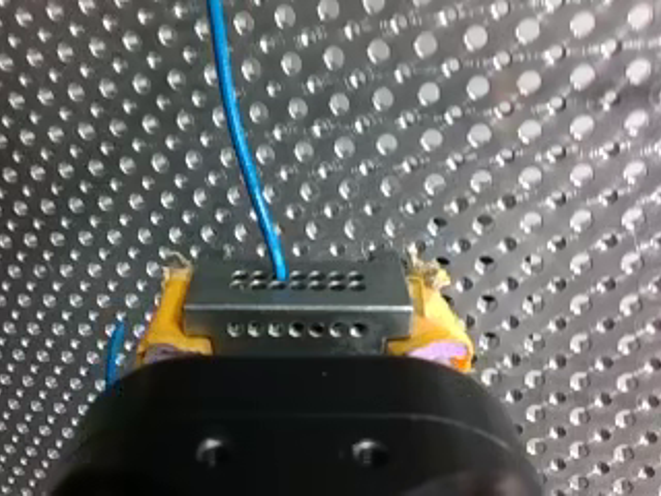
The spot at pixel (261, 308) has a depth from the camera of 4.6 inches.
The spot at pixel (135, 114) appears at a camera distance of 12.3 inches.
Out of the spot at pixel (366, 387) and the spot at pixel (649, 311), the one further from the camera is the spot at pixel (649, 311).
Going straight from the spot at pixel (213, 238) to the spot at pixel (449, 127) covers 5.3 inches.
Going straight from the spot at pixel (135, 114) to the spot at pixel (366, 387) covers 10.6 inches.
